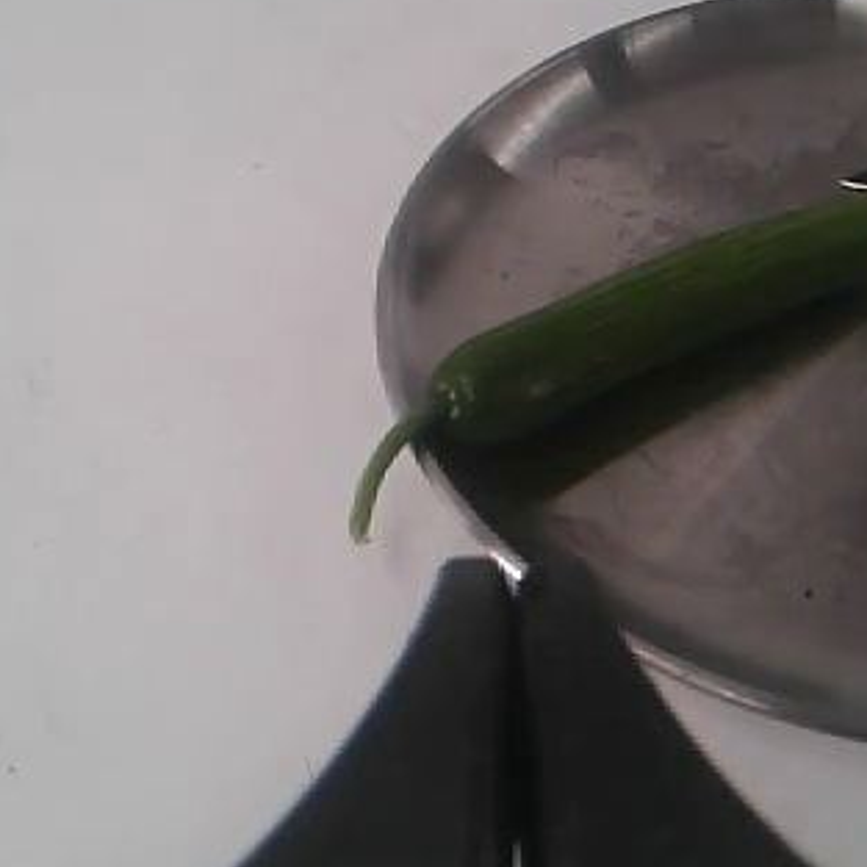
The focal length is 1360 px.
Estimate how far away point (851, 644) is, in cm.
25.9
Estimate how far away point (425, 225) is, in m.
0.358
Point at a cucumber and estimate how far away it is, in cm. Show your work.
Position in the image: (710, 289)
Opposite edges: (584, 285), (632, 376)
Span in pixels = sqrt((632 - 584)^2 + (376 - 285)^2) = 103 px
Physical span: about 2.4 cm
Depth = focal length * physical span / span in pixels = 1360 * 2.4 / 103 = 31.7 cm
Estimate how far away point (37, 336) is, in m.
0.352
